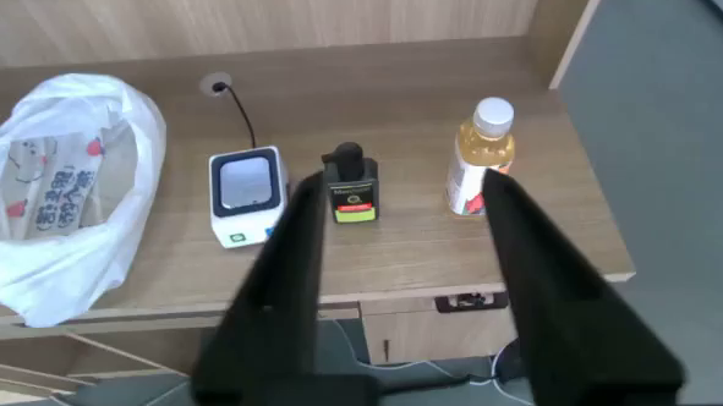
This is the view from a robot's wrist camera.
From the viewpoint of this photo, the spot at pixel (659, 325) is 1169 mm away.
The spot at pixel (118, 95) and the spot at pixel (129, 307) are 316 mm apart.
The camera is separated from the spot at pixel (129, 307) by 492 mm.
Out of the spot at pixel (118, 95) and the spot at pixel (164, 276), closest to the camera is the spot at pixel (164, 276).
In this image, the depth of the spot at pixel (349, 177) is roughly 469 mm.
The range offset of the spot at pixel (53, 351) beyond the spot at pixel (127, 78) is 265 mm.
